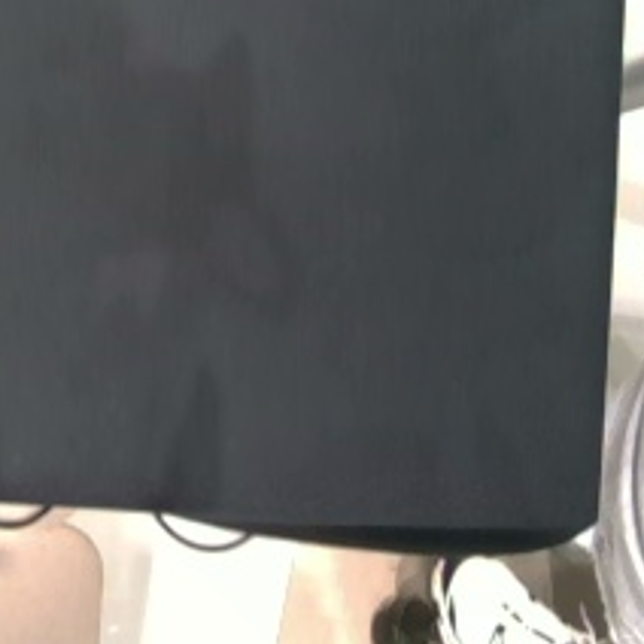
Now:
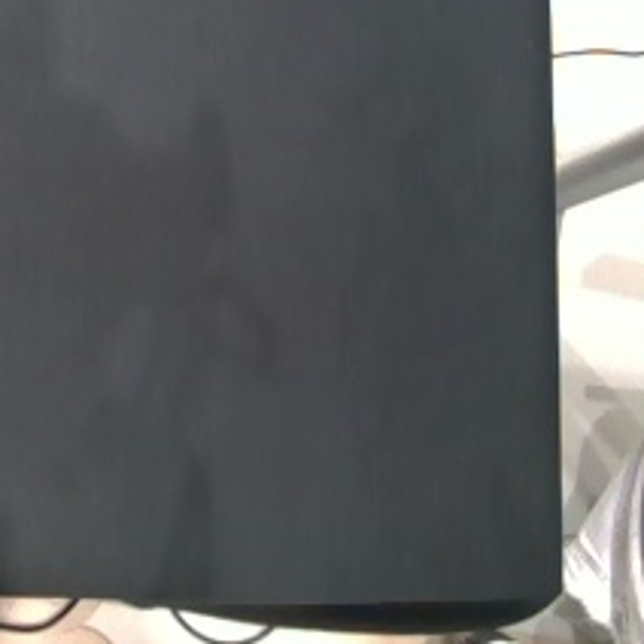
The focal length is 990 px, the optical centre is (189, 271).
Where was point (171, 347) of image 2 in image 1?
[197, 243]
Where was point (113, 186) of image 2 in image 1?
[141, 60]
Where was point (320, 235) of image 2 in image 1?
[364, 128]
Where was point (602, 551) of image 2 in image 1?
hidden
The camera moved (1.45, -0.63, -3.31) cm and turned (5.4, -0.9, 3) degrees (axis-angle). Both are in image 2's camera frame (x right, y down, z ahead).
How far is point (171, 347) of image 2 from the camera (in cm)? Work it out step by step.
In image 1: (197, 243)
Lens distortion: small
With the camera's turn undone = (197, 243) rotated by (-5.4, 0.9, -3) degrees = (214, 336)
Disparity in x = 214 - 171 = 43 px
Pixels from centre = 214 - 189 = 25 px
Depth = (focal length · move right - pixels from centre · move ahead) / disparity = (990 · 1.45 - 25 · (-3.31)) / 43 = (1435.5 - (-82.75)) / 43 = 1518.25 / 43 = 35.3 cm
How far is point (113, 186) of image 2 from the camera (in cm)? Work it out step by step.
In image 1: (141, 60)
Lens distortion: small
With the camera's turn undone = (141, 60) rotated by (-5.4, 0.9, -3) degrees = (149, 158)
Disparity in x = 149 - 113 = 36 px
Pixels from centre = 149 - 189 = -40 px
Depth = (focal length · move right - pixels from centre · move ahead) / disparity = (990 · 1.45 - (-40) · (-3.31)) / 36 = (1435.5 - 132.4) / 36 = 1303.1 / 36 = 36.2 cm
